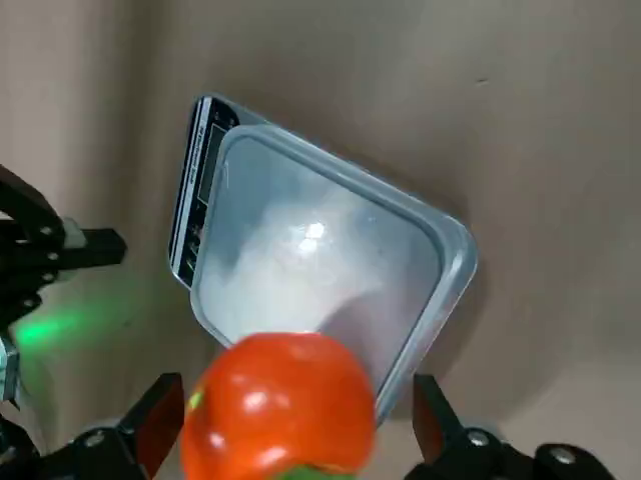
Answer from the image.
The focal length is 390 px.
Does the tomato at (274, 409) lie beyond 0.08 m of the camera? Return JSON.
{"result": true}

Give me the depth of the spot at pixel (210, 317). In m, please. Return JSON.
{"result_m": 0.263}

How far does the spot at pixel (557, 168) lie from the point of view of this shot in m? Return JSON.
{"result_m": 0.165}

Along the viewing direction, how far away is the spot at pixel (133, 276) in m? Return JSON.
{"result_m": 0.392}

distance from camera to the spot at pixel (508, 371) in m? Return JSON.
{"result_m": 0.196}

Estimate the distance from the camera to the spot at pixel (139, 192). In m, please. Return JSON.
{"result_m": 0.353}

is the spot at pixel (403, 244) closer than 0.08 m to the camera
Return JSON.
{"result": false}

Looking at this photo, what's the depth of the spot at pixel (619, 422) in m? Return JSON.
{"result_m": 0.172}

